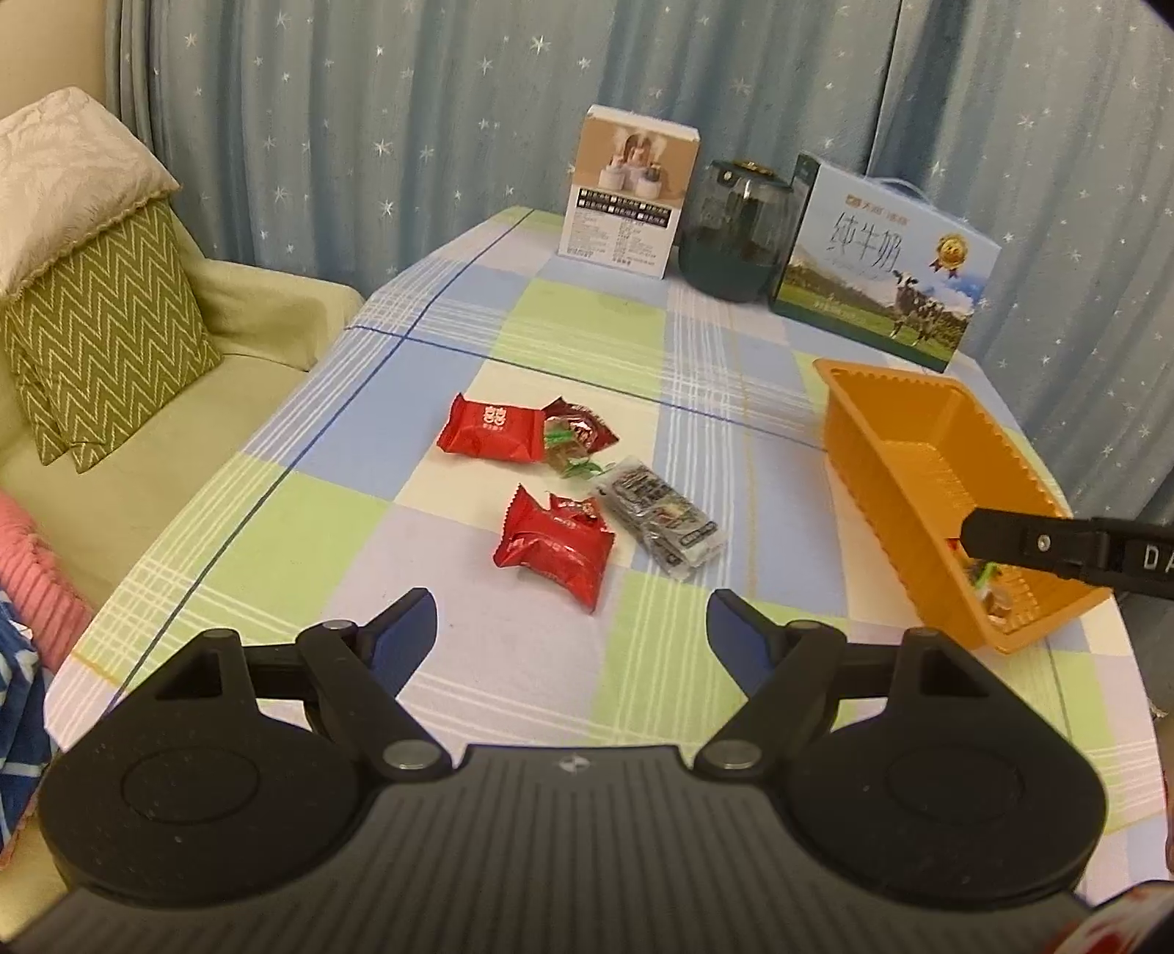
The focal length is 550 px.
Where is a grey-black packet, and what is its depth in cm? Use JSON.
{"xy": [664, 516], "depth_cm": 31.8}
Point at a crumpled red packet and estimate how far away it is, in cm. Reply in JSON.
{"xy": [555, 546], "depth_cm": 27.9}
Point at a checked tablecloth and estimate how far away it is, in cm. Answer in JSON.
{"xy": [572, 323], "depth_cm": 51.0}
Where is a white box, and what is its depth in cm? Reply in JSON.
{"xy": [628, 195], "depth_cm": 57.8}
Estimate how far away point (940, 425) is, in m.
0.458
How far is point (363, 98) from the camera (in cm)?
73.0
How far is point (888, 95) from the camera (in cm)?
53.3
